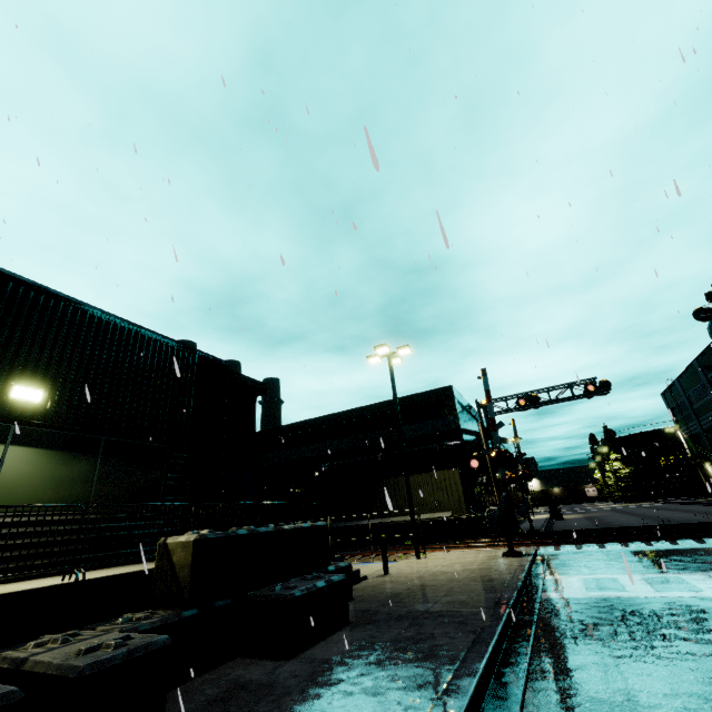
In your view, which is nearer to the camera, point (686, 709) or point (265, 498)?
point (686, 709)

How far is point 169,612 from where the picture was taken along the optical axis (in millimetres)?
5211

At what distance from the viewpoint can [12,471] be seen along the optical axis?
606cm

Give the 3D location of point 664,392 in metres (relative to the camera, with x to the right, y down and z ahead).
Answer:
(46.37, 5.43, 53.47)

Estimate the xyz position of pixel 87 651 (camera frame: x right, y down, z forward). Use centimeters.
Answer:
(-273, 300, 362)

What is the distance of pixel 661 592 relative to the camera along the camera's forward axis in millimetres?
7895

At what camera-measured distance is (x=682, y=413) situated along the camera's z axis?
49781 millimetres

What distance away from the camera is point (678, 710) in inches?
145

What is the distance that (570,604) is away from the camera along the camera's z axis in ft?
25.2

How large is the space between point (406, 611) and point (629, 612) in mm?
4224

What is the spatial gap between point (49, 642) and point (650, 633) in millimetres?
8481

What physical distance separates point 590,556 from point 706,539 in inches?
182

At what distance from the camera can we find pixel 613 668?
4695 mm

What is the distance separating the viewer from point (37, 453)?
6.42 meters

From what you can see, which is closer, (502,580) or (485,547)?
(502,580)

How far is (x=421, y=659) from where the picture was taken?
16.0ft

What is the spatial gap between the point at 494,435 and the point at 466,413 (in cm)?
1845

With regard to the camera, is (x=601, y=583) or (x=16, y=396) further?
(x=601, y=583)

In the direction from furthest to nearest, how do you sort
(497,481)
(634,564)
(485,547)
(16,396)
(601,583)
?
(485,547) → (497,481) → (634,564) → (601,583) → (16,396)

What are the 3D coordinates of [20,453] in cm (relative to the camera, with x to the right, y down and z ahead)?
(-586, 170, 621)

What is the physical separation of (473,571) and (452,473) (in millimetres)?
11244

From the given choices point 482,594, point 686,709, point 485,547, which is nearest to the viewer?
point 686,709

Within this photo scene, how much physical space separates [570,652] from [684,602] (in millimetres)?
3789
